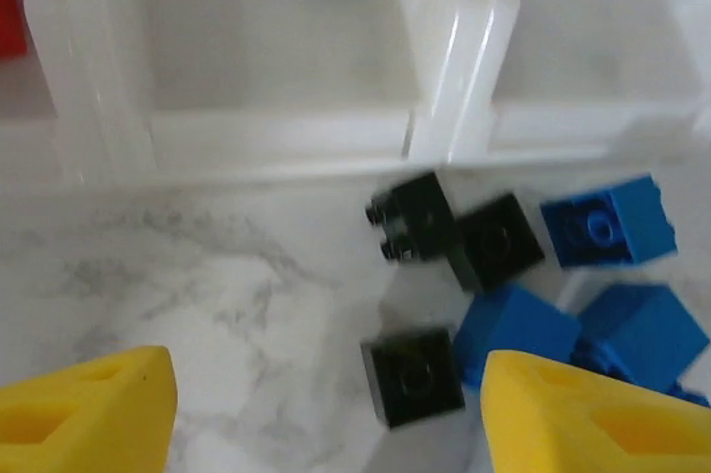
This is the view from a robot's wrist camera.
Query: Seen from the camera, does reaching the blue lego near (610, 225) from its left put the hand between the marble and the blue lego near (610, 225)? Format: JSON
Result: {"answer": "yes"}
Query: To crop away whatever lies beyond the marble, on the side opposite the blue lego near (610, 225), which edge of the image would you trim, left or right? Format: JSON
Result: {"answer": "left"}
